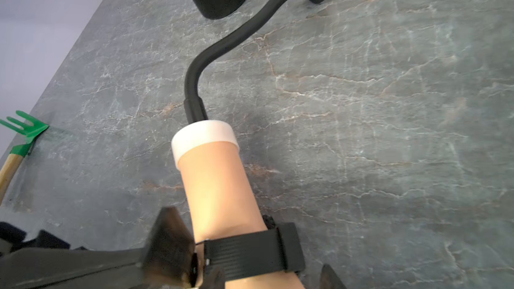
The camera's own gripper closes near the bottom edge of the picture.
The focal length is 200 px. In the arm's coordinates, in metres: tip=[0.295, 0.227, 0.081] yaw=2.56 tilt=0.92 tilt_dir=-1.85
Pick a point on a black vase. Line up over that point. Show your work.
Black vase: at (218, 0)
Going straight down, the gripper lands at: (287, 274)
Gap right in the picture ≈ -0.094 m
Gap up in the picture ≈ 0.309 m
Picture right, in the arm's axes = (cos(yaw), sin(yaw)) = (cos(2.56), sin(2.56)) = (-0.836, 0.549)
Picture up, in the arm's axes = (-sin(yaw), cos(yaw)) = (-0.549, -0.836)
Move = gap right · picture right + gap up · picture up = -0.094 · (-0.836, 0.549) + 0.309 · (-0.549, -0.836) = (-0.091, -0.310) m
New position = tip + move = (0.295, 0.227) + (-0.091, -0.310) = (0.204, -0.083) m
Length of the move = √((-0.091)² + (-0.310)²) = 0.323 m
Lined up to begin with (within 0.02 m)? 0.323 ≥ 0.02, so no
